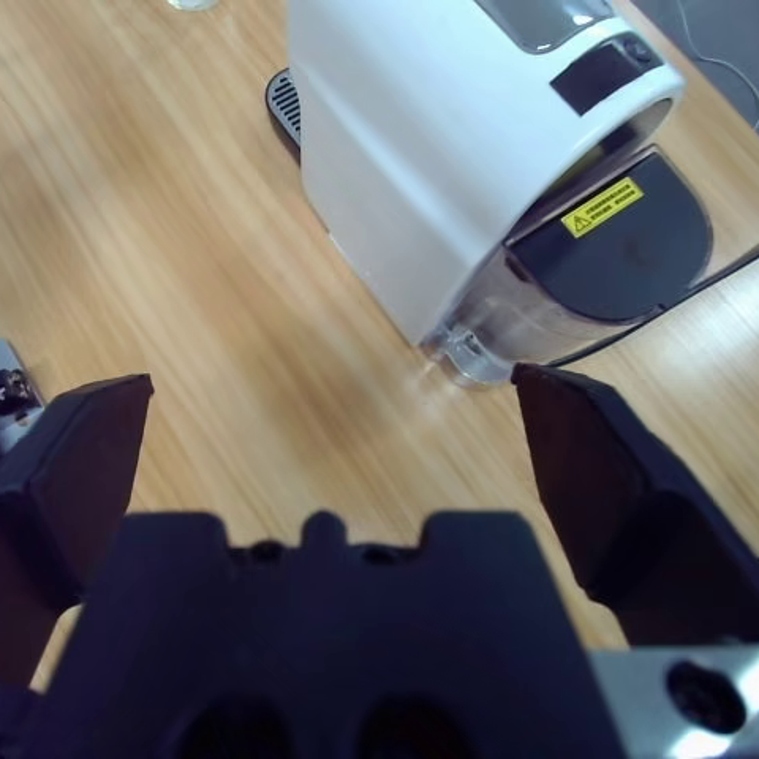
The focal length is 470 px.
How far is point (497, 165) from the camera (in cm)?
20.6
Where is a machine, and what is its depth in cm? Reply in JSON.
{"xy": [475, 151], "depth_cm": 21.2}
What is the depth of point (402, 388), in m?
0.381
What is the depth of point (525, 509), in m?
0.366
